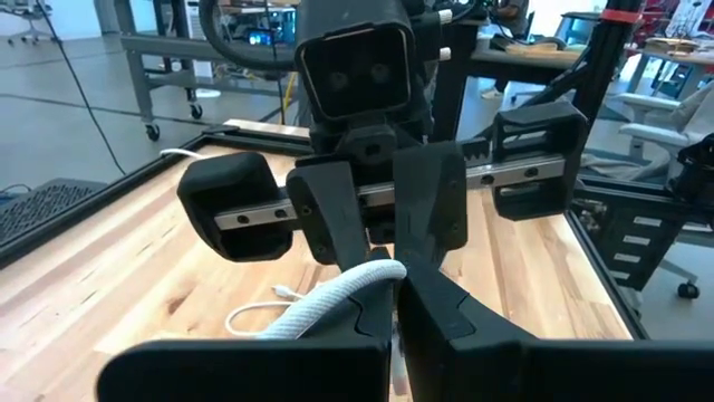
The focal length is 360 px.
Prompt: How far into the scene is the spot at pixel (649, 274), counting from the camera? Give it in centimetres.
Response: 72.0

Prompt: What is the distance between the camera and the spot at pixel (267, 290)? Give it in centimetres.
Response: 43.6

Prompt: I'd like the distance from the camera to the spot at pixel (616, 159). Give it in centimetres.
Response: 148.9

